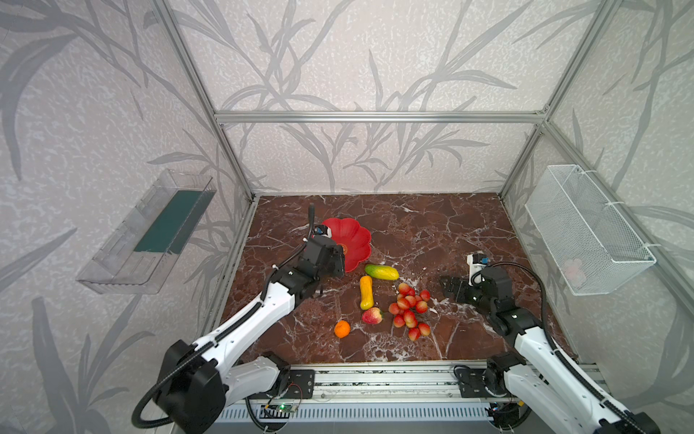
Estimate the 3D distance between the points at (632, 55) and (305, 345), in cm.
119.9
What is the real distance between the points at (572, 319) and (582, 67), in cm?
80.5
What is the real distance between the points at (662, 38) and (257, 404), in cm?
135.6
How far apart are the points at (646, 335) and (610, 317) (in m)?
0.094
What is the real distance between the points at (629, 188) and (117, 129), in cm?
126.8
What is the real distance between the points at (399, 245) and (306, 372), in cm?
54.5
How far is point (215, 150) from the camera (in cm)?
101.4
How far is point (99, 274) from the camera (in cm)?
57.2
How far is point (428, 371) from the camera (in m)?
0.790
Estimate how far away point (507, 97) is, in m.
0.939
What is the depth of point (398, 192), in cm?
127.5
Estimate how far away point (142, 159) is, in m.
0.680
